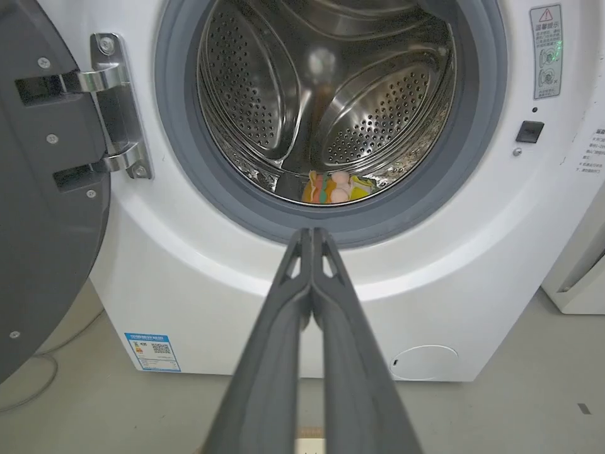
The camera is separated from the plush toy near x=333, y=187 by 56.3 centimetres.
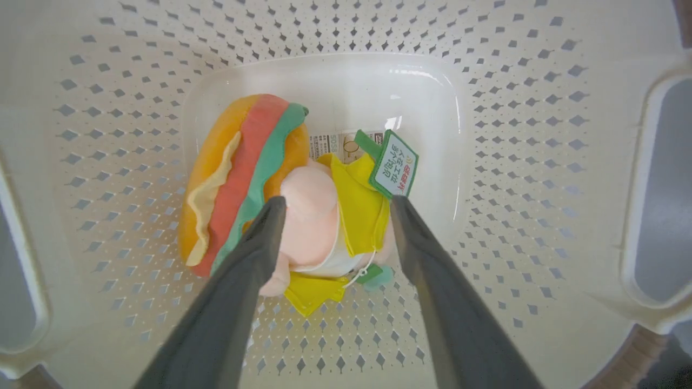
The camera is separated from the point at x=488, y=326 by 5.5 centimetres.
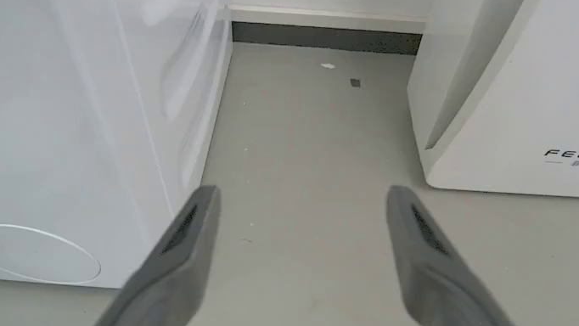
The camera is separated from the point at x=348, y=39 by 78.3 centimetres.
